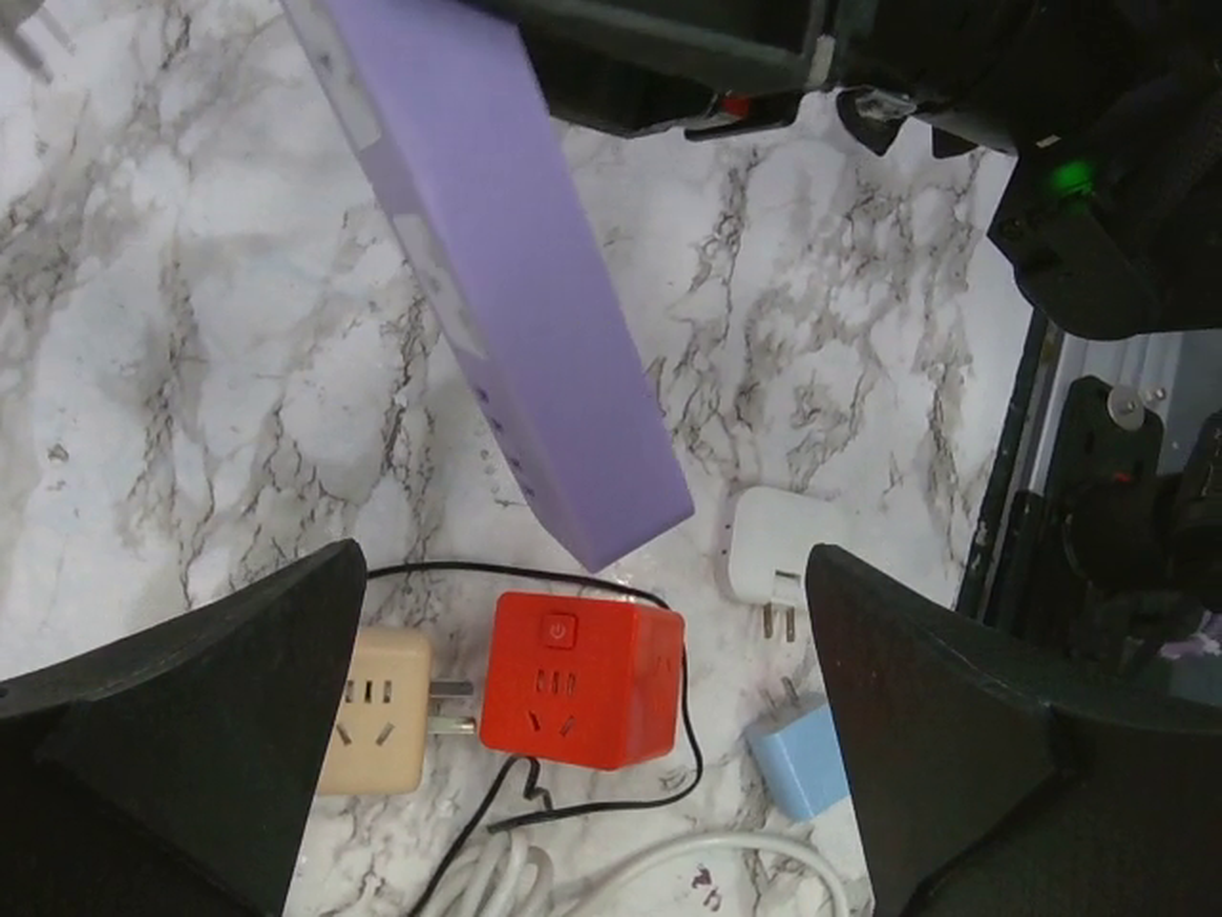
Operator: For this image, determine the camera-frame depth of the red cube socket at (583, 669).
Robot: About 27.1 cm
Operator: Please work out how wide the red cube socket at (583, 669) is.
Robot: About 7.8 cm
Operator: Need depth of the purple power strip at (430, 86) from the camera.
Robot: About 13.7 cm
